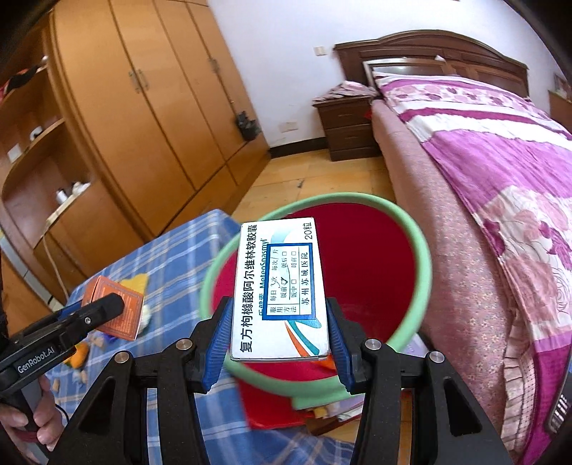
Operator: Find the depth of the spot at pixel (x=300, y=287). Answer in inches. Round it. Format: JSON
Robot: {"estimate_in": 5}
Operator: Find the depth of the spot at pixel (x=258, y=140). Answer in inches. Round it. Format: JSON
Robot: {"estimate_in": 75}
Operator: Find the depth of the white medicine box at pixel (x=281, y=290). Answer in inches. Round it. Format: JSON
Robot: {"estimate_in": 5}
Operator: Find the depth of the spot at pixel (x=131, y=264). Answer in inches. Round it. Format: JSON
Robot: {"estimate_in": 17}
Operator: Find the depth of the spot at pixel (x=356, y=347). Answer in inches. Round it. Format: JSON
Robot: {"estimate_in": 3}
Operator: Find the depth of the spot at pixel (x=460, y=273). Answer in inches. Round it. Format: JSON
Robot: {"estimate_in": 11}
